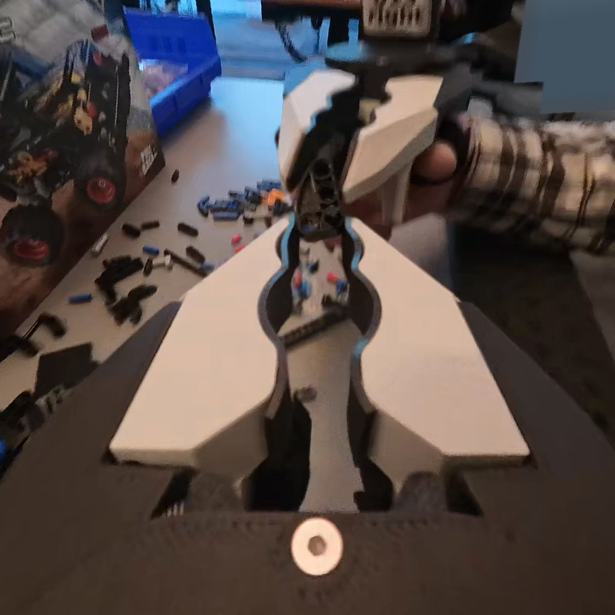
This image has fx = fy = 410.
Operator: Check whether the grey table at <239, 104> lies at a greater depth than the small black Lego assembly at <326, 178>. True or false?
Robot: True
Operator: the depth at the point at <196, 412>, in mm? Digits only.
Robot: 73
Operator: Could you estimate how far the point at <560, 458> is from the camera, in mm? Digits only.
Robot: 64
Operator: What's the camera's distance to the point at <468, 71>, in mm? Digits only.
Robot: 193
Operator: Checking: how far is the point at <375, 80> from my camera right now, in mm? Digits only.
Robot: 203
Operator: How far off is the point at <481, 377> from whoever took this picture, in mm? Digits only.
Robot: 77
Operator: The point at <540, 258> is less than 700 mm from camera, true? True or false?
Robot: True
